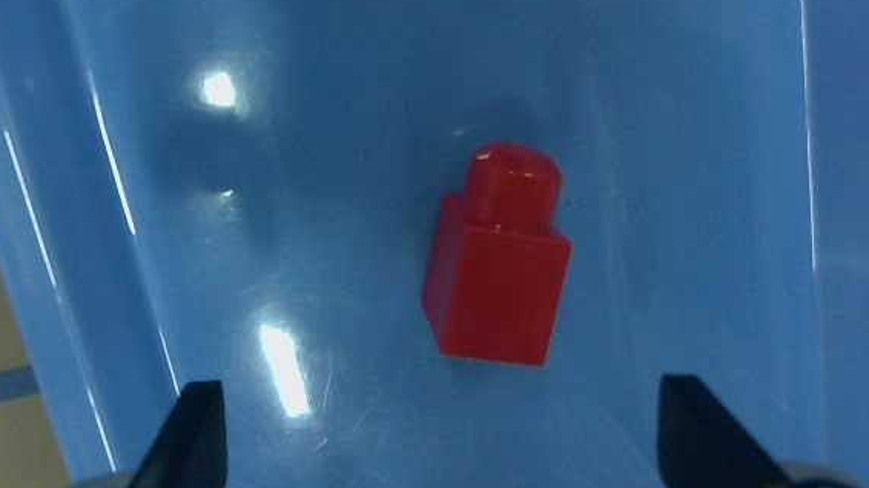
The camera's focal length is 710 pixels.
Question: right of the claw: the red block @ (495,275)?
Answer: Yes

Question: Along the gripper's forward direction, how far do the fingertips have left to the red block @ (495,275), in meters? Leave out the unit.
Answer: 0.035

